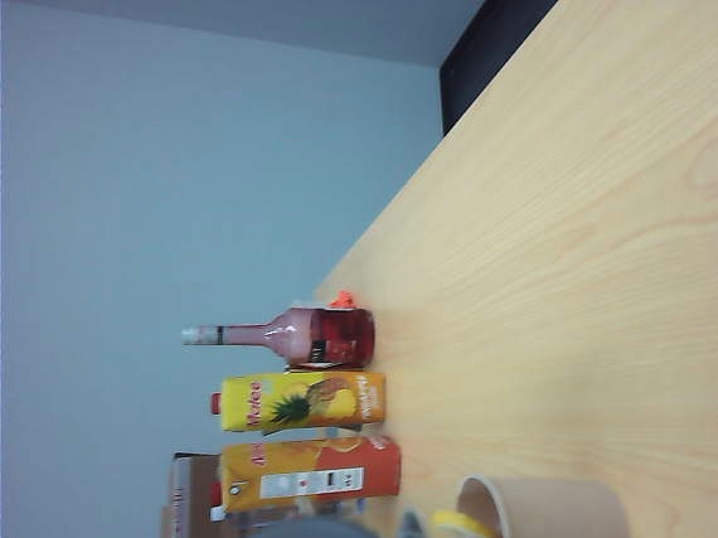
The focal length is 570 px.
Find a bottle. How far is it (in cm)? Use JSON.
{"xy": [318, 339], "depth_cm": 88.3}
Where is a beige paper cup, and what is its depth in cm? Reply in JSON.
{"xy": [563, 529], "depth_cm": 34.6}
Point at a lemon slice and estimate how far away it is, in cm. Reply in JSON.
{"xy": [455, 522], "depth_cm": 37.6}
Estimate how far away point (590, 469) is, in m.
0.404
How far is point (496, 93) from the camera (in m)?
0.541
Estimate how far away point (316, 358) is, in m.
0.885
